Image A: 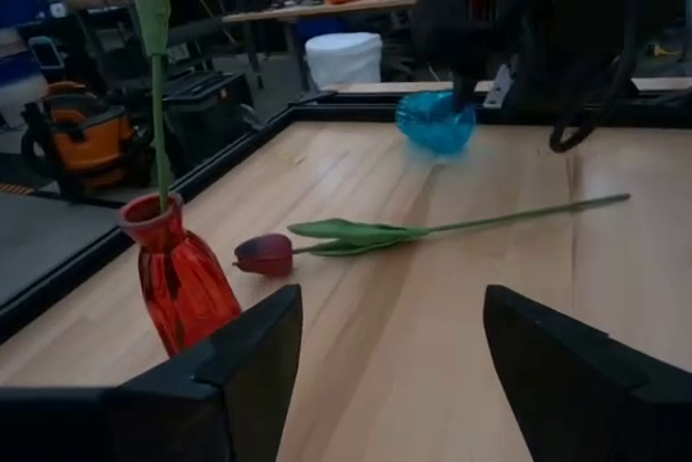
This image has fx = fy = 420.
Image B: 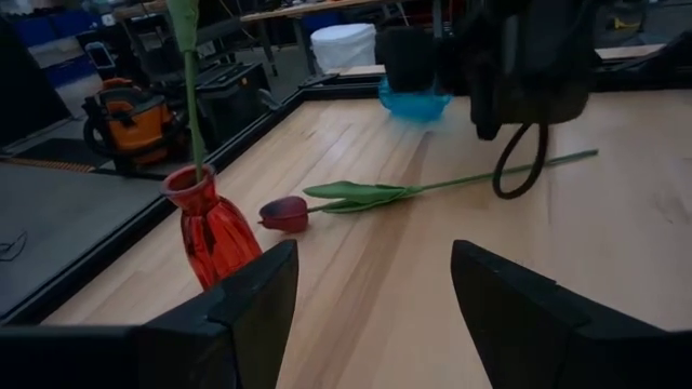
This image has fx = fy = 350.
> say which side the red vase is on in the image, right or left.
Left
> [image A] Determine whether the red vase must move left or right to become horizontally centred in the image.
Right
